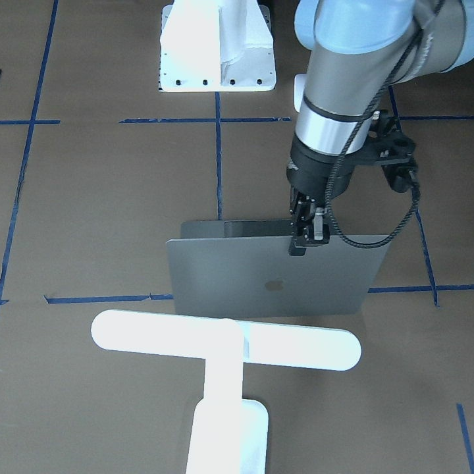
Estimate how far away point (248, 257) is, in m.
0.62
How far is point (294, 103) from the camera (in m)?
1.01
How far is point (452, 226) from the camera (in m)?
0.92
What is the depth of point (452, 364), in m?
0.81
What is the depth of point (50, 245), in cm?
85.9
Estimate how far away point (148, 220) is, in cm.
88.9
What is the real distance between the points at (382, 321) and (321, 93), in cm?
52.4
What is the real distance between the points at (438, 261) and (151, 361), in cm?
57.0
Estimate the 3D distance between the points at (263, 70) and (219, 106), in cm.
13.9
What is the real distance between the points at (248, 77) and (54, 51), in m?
0.46
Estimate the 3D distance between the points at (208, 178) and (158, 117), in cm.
19.5
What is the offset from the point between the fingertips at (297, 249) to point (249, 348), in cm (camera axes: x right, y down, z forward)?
-6.5, 9.9, -16.0
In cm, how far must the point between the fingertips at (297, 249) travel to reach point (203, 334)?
21.1
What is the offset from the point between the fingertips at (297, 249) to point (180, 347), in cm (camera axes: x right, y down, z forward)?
-13.6, 9.8, -16.1
